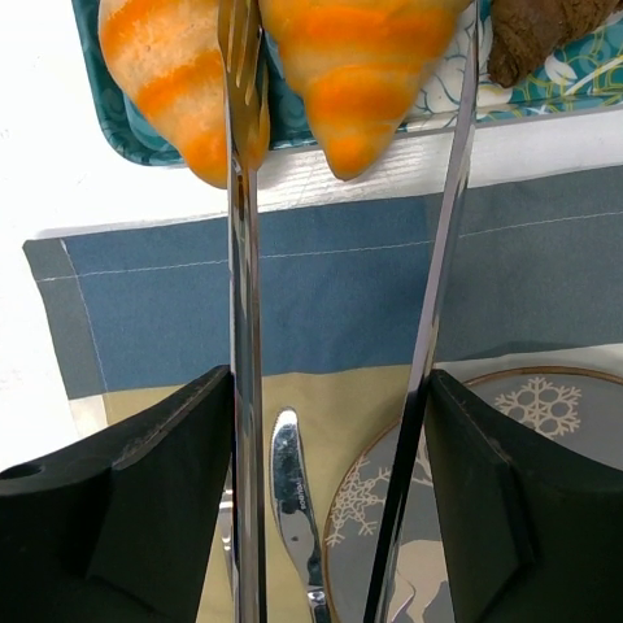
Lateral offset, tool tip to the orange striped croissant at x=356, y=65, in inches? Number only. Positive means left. -0.3
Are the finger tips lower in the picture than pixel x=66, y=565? no
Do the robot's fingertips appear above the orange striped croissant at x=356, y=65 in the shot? no
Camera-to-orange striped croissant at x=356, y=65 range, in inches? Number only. 7.4
